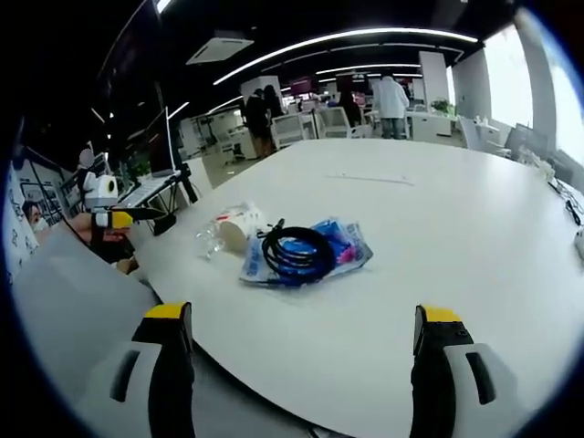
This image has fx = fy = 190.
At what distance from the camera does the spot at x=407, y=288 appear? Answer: The depth is 23.8 cm.
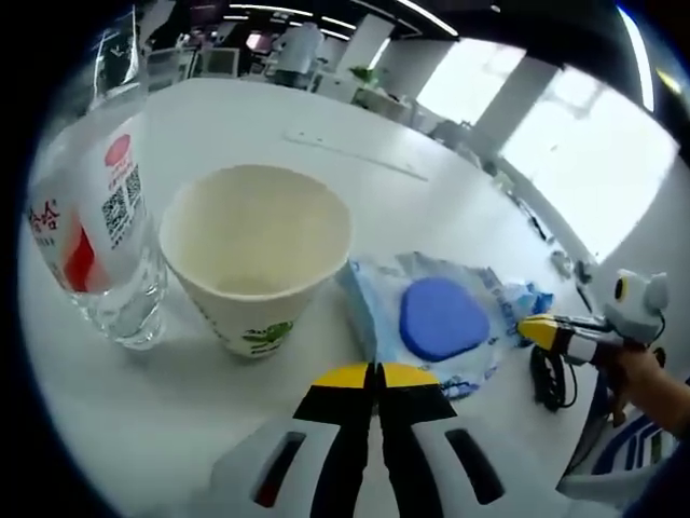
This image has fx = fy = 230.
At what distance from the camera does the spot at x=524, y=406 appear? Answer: The depth is 16.5 cm.
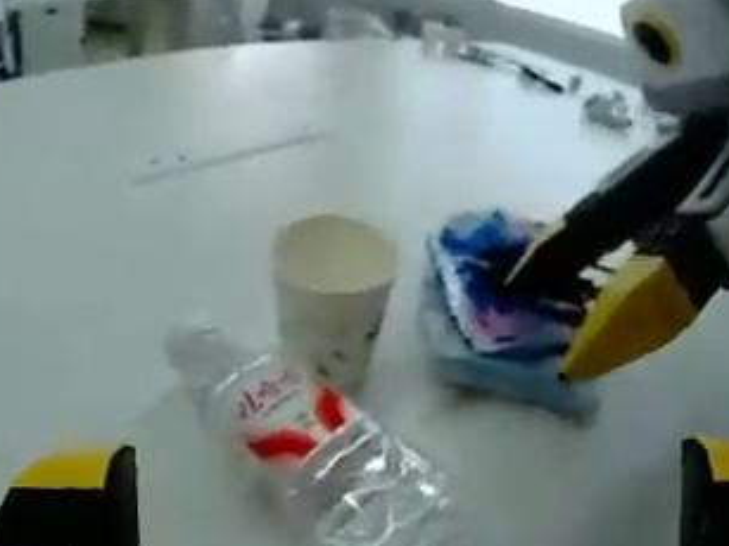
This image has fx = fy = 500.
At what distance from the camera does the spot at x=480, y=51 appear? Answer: The depth is 147.9 cm.
